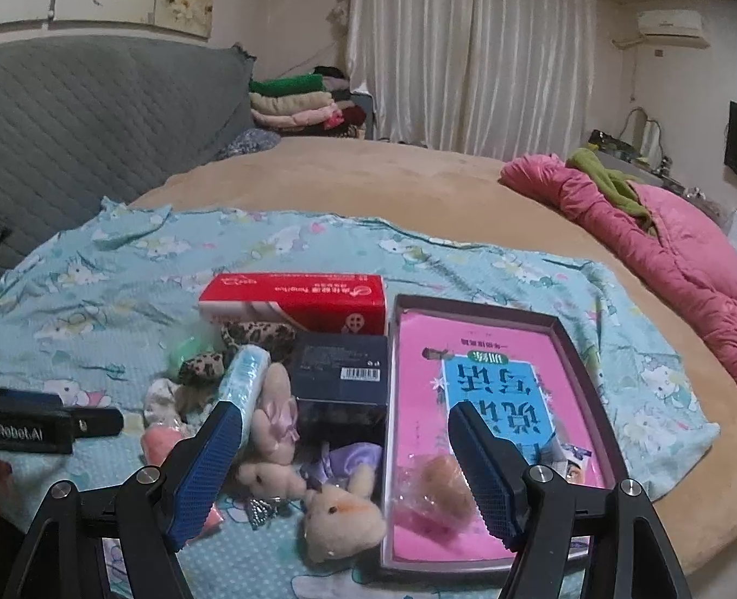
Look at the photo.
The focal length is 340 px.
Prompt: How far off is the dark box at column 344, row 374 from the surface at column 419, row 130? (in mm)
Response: 2790 mm

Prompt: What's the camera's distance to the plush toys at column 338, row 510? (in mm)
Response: 174 mm

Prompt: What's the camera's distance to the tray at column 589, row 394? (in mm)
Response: 297 mm

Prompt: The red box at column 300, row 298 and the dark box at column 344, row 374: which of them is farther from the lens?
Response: the red box

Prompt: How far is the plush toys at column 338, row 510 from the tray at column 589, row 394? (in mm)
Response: 287 mm

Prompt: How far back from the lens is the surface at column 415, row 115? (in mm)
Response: 2493 mm

